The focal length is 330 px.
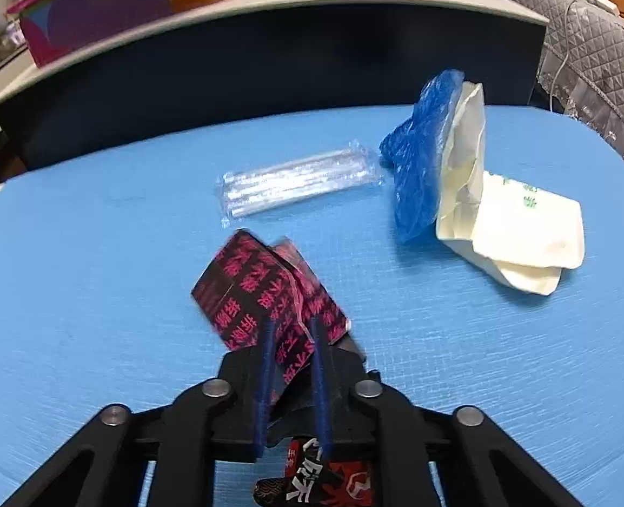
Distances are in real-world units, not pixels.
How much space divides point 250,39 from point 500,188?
217 millimetres

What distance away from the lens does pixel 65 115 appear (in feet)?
0.797

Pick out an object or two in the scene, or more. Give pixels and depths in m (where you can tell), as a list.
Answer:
- blue plastic film (422, 159)
- blue table (77, 300): 0.171 m
- white paper bag (519, 229): 0.178 m
- clear plastic sleeve (298, 184)

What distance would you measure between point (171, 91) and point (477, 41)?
273 millimetres

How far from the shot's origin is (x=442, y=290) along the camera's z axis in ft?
0.535

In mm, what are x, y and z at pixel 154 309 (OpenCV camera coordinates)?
(-86, 31, 167)

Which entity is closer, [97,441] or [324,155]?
[97,441]

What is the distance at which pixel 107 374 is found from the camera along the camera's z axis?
0.144m

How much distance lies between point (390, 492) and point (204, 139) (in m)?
0.273

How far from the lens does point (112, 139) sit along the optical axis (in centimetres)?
27.5

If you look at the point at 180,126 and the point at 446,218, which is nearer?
the point at 446,218

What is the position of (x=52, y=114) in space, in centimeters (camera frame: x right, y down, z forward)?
(-26.2, -13.9, 23.9)

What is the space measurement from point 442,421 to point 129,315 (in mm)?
164

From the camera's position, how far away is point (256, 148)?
9.57 inches

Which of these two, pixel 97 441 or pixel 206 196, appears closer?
pixel 97 441

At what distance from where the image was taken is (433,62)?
23.9 centimetres

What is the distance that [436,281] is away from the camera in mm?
167

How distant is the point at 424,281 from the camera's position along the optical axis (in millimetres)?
167
